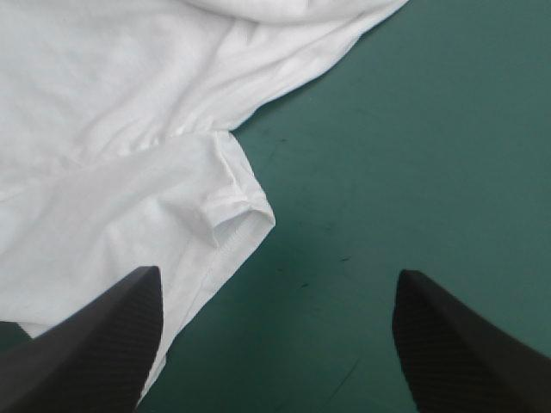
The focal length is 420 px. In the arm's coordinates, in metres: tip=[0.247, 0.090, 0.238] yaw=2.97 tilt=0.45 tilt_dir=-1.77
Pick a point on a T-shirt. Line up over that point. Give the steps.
T-shirt: pixel (104, 129)
Spot straight below the gripper: (271, 255)
Offset right in the picture ≈ -0.111 m
Offset up in the picture ≈ 0.079 m
Picture right, in the arm's axes = (cos(yaw), sin(yaw)) = (cos(2.97), sin(2.97)) = (-0.985, 0.171)
Picture up, in the arm's axes = (-sin(yaw), cos(yaw)) = (-0.171, -0.985)
Move = offset right × picture right + offset up × picture up = -0.111 × (-0.985, 0.171) + 0.079 × (-0.171, -0.985) = (0.096, -0.097) m
Goal = tip + move = (0.247, 0.090) + (0.096, -0.097) = (0.343, -0.007) m
Distance to move = √(0.096² + (-0.097)²) = 0.136 m
Lined up before moving (within 0.02 m)? 0.136 ≥ 0.02, so no
